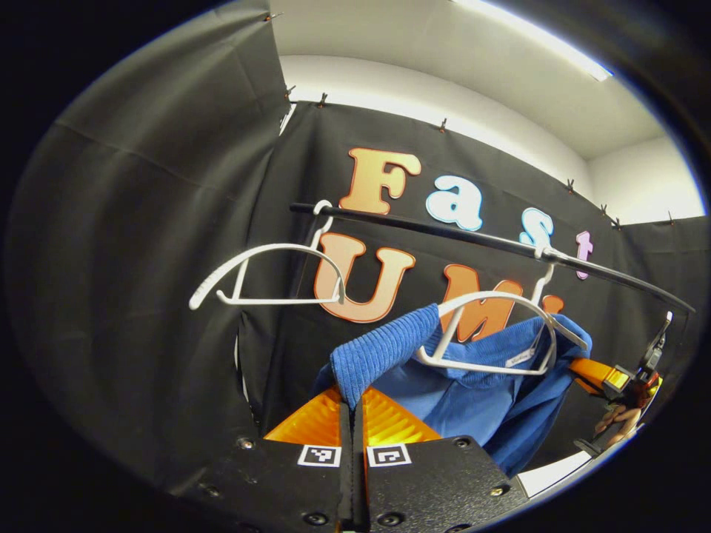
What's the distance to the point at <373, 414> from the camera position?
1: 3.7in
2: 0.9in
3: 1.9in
1
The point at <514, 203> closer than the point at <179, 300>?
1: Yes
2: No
2
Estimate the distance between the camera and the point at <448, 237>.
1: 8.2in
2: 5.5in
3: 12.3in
3
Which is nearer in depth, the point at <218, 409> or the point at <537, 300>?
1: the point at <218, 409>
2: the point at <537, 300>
2
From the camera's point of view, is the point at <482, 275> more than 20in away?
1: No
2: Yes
2
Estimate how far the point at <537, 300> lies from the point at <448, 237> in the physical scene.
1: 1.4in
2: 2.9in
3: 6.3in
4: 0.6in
3
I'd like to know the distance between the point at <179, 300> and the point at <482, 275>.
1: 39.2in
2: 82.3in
1
